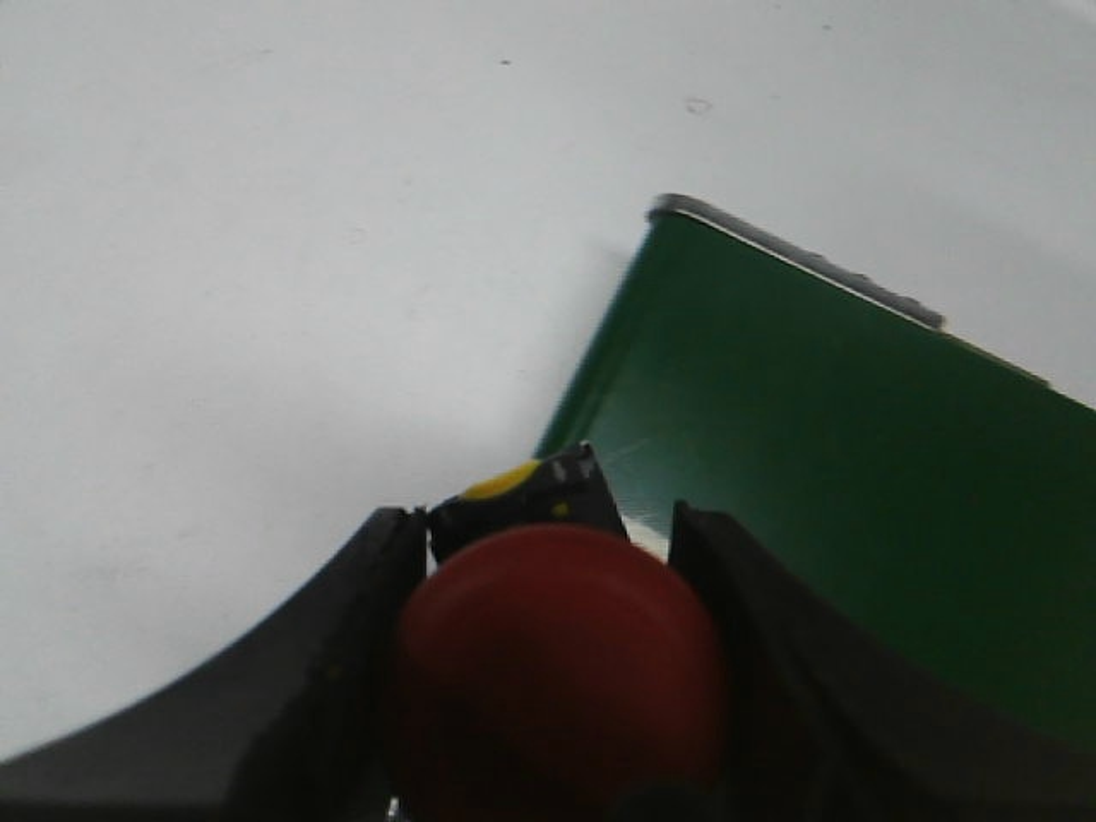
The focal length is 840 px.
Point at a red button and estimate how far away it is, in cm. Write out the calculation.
Location: (557, 668)
Opposite edges: (394, 673), (720, 673)
Size in the image = 720 − 394 = 326 px
Actual size ≈ 3.7 cm
Distance = focal length × actual size / size in the image = 840 × 3.7 / 326 = 9.5 cm
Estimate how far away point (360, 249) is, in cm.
28.6
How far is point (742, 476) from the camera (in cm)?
21.0
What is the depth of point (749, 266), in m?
0.217
